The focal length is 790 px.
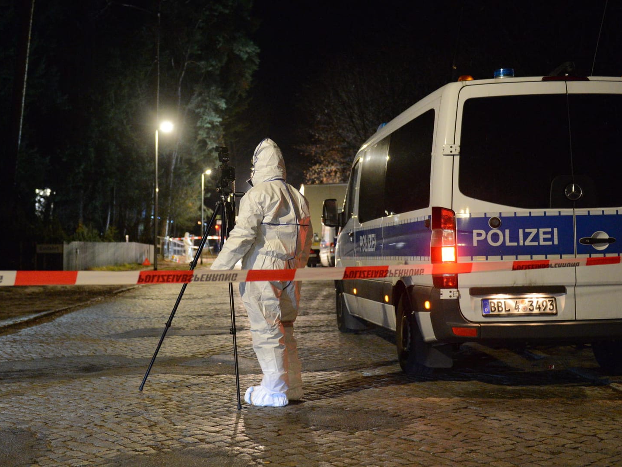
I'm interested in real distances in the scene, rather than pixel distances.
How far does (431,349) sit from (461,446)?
6.71ft

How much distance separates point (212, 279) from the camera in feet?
18.9

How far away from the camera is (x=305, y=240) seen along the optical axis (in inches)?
241

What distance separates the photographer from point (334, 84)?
3478 cm

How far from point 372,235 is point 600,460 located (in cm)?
402

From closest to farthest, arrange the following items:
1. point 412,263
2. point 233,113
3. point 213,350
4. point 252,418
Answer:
1. point 252,418
2. point 412,263
3. point 213,350
4. point 233,113

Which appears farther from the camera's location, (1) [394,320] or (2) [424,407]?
(1) [394,320]

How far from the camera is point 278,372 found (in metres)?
5.74

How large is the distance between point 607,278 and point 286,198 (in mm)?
2569

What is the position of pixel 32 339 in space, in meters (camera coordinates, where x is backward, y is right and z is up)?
(-10.17, -3.59, -1.37)

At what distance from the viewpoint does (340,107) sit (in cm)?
3478

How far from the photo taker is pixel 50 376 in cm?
721

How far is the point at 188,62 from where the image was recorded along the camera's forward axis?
43660 mm

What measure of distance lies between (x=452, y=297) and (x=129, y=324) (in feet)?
23.1

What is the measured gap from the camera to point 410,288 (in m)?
6.74

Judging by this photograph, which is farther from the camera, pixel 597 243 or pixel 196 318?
pixel 196 318

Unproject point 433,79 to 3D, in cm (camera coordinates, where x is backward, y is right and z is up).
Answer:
(-2892, 444, 558)

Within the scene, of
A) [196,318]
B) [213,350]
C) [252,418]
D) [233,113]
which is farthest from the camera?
[233,113]

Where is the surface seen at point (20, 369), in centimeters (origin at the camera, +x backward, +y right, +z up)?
(-766, -283, -133)

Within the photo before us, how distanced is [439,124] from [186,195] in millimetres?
39851

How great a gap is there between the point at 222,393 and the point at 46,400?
137 centimetres

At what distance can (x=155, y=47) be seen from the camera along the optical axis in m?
43.1
